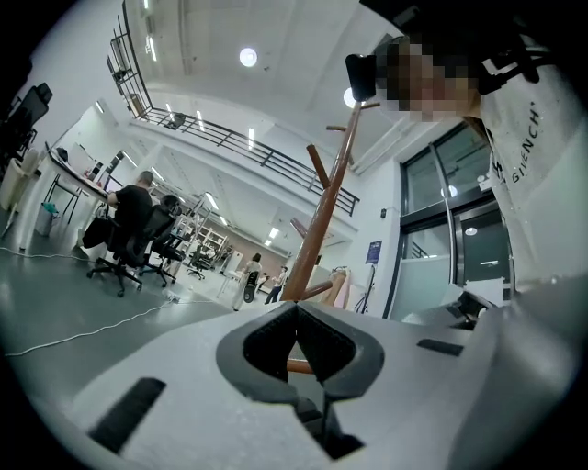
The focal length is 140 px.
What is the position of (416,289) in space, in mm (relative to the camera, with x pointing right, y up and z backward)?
(1873, -857, -1640)

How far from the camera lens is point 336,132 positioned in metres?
3.52

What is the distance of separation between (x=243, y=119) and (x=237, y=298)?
5.72 metres

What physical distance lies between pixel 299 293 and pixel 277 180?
305.8 cm

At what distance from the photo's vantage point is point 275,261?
6.33 meters

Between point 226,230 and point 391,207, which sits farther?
point 226,230

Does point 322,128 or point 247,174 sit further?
point 322,128

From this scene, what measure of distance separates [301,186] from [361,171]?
7.333 feet

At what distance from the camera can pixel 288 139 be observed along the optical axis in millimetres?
3780

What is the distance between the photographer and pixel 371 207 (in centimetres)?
308.6

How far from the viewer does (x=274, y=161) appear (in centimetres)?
341.0

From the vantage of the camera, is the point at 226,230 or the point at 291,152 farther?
the point at 226,230

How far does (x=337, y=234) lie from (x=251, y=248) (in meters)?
4.36

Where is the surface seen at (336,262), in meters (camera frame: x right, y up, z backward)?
(1.104, -0.739, -3.521)

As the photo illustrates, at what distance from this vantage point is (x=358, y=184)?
13.420 ft

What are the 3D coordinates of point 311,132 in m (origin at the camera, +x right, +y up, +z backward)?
(0.536, 3.177, -3.747)

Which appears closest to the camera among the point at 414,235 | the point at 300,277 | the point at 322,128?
the point at 300,277

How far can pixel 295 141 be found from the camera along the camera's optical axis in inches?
151.11

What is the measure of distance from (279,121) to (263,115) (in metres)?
0.60

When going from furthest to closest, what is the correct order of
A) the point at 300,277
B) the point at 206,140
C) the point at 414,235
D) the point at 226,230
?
1. the point at 226,230
2. the point at 206,140
3. the point at 414,235
4. the point at 300,277

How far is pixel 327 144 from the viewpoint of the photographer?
3939 millimetres

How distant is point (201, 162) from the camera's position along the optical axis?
264.5 cm

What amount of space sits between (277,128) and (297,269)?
16.399 feet
